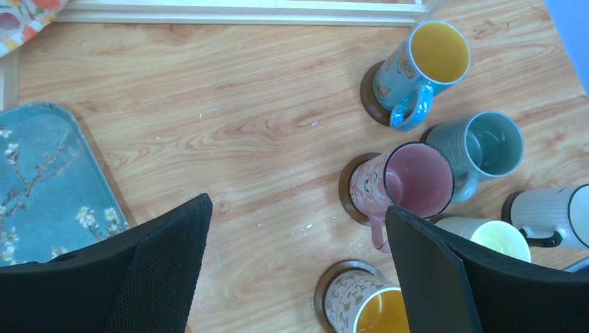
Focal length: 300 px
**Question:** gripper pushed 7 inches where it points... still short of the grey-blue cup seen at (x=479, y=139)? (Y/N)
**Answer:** Y

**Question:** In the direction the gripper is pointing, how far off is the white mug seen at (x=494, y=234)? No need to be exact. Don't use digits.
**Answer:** four inches

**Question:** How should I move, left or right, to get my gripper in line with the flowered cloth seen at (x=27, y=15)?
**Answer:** left

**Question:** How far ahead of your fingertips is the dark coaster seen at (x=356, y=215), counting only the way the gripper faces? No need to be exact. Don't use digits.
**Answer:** six inches

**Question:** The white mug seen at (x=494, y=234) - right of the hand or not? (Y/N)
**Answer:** Y

